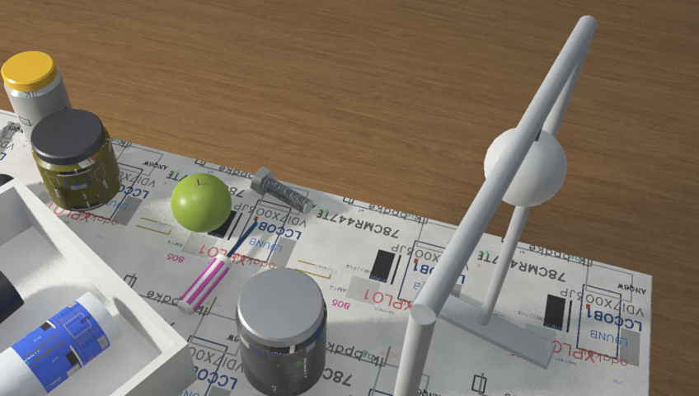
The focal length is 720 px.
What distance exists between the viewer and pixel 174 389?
2.354 ft

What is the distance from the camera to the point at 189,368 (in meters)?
0.716

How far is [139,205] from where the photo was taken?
2.915 ft

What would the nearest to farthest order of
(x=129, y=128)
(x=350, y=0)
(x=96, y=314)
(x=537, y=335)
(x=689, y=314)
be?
1. (x=96, y=314)
2. (x=537, y=335)
3. (x=689, y=314)
4. (x=129, y=128)
5. (x=350, y=0)

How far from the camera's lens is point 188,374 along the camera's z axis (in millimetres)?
722

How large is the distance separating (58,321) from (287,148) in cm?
122.8

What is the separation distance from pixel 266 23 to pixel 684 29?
133.7 cm

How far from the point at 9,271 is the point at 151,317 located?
22.3 centimetres

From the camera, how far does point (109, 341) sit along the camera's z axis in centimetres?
73.2

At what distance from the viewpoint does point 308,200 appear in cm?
87.4

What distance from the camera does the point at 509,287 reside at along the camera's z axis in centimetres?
83.2

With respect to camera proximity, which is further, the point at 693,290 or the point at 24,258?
the point at 693,290

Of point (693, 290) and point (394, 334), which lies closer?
point (394, 334)

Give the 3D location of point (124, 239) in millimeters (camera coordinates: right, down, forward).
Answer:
(-266, 49, 854)

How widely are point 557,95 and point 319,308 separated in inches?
12.67

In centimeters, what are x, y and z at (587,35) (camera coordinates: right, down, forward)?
(15.6, -10.7, 47.4)

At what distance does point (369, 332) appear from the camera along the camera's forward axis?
787 millimetres
